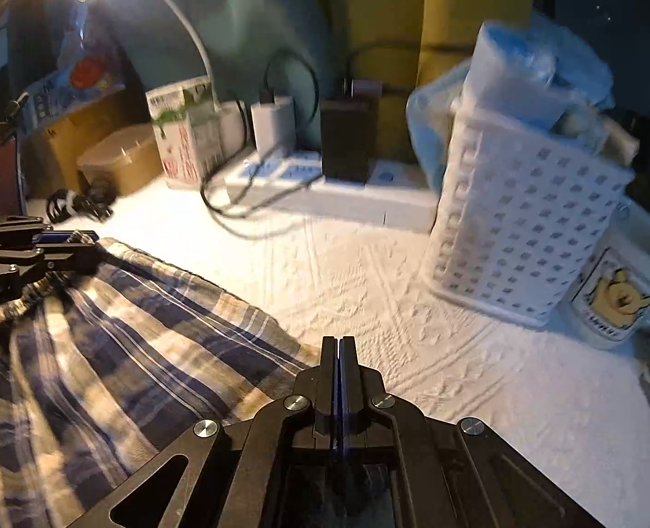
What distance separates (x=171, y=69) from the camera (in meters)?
0.255

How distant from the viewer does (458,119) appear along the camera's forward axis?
0.343ft

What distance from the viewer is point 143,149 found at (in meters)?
0.276

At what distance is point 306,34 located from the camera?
164 mm

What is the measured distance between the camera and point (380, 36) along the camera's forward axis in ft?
0.518

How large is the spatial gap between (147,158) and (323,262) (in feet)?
0.909

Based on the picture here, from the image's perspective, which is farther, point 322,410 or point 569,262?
point 569,262

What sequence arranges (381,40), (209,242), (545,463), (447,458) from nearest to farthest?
(447,458) → (545,463) → (381,40) → (209,242)

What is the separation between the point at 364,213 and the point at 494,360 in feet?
0.477

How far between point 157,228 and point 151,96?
14.4cm

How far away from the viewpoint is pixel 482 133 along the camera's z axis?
96 millimetres

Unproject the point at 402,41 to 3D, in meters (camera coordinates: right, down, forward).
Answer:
(0.055, -0.164, 0.154)

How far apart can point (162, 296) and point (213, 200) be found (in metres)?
0.150

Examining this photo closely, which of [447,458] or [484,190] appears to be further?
[484,190]

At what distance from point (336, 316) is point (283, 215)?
11.1 cm

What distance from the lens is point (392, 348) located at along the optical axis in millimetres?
148

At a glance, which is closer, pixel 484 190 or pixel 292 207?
pixel 484 190

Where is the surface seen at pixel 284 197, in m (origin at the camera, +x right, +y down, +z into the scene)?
(-0.034, -0.056, 0.232)

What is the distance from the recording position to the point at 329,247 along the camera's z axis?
0.208m

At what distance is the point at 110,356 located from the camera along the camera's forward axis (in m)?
0.101

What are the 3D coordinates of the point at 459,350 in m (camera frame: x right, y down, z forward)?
(0.076, 0.049, 0.142)

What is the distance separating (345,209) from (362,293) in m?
0.079

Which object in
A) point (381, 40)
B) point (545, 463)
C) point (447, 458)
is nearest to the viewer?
point (447, 458)
